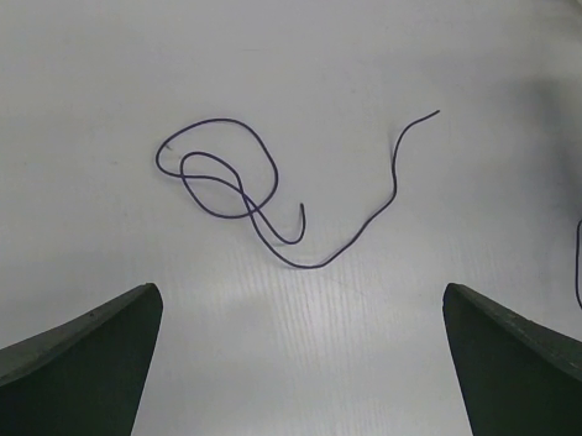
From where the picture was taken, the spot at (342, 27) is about 0.355 meters away.
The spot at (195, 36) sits 0.331 meters from the camera.
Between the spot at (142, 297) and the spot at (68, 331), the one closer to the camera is the spot at (68, 331).
